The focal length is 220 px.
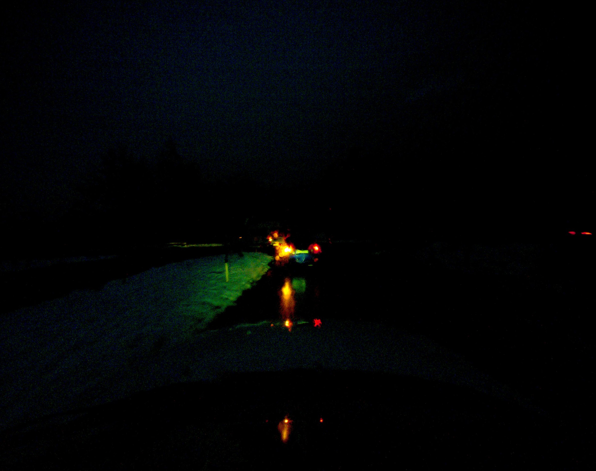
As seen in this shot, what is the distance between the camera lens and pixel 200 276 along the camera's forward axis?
7.35 metres

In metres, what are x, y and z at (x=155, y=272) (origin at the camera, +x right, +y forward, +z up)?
(-5.29, 8.05, -1.37)

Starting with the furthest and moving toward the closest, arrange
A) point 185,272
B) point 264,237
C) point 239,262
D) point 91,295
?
point 264,237, point 239,262, point 185,272, point 91,295

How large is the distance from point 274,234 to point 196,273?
11.9 meters

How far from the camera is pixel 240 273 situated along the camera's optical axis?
790 cm

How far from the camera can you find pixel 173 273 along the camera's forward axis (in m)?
7.55

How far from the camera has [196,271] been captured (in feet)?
26.3

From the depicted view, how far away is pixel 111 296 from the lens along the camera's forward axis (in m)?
4.92

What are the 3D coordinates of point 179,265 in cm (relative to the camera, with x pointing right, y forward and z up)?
(-534, 969, -134)

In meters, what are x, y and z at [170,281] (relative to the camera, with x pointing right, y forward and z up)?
(-3.82, 6.49, -1.36)

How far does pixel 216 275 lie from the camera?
24.7 ft

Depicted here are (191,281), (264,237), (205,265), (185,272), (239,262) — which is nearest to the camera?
(191,281)

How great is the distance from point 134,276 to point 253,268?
3.95m

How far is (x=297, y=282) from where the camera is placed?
944 cm

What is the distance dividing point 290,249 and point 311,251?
2.99ft

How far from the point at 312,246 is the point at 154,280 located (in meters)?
5.78

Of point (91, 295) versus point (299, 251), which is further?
point (299, 251)

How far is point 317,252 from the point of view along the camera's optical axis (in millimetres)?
9712

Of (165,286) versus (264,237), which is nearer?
(165,286)

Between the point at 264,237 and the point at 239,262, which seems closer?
the point at 239,262

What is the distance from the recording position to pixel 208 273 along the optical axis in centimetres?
775

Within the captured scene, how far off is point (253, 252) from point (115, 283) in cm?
1061

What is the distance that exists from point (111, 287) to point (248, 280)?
11.5ft
